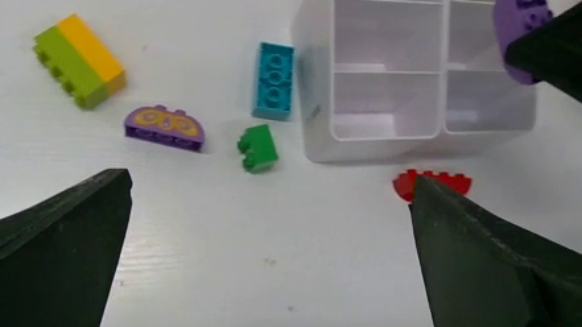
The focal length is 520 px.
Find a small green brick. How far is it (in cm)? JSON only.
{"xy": [67, 66], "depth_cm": 40.0}
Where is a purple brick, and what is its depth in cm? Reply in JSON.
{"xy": [159, 125], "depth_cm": 40.2}
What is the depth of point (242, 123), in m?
0.454
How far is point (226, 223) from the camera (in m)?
0.423
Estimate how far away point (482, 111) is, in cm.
50.9
